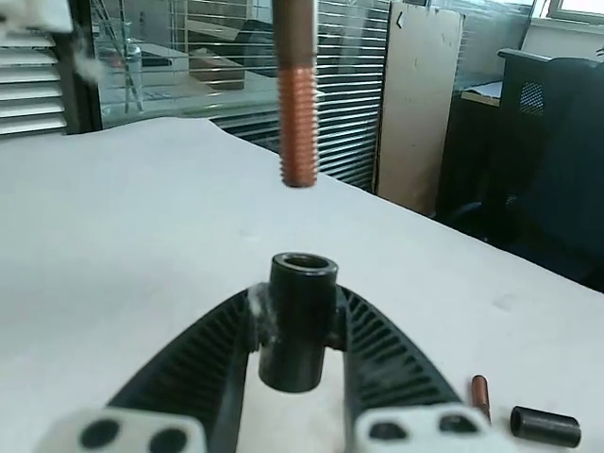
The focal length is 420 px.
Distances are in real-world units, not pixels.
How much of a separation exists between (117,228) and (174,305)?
0.146 meters

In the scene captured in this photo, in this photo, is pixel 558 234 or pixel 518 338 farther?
pixel 558 234

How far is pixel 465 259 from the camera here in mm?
467

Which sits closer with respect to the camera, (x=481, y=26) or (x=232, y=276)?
(x=232, y=276)

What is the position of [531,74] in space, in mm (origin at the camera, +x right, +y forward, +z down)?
(285, 551, -197)

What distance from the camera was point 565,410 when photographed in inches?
11.53

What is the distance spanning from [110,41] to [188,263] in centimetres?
56.9

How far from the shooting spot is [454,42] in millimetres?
1659

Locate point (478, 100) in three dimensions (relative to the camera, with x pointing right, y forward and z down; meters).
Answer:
(0.769, 1.949, -0.577)

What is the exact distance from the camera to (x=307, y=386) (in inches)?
4.75

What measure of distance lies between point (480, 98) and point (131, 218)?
185.6 centimetres

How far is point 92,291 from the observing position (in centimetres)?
34.3

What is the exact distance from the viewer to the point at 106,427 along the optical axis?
74mm

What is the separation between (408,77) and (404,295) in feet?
4.132

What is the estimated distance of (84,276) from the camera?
0.359 m

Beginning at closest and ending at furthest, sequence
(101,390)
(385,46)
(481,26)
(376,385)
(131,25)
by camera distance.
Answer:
(376,385)
(101,390)
(131,25)
(385,46)
(481,26)

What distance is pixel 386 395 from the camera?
85 mm

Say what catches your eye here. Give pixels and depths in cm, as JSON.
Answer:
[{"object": "black cylindrical sleeve", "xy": [303, 282], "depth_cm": 11.4}]
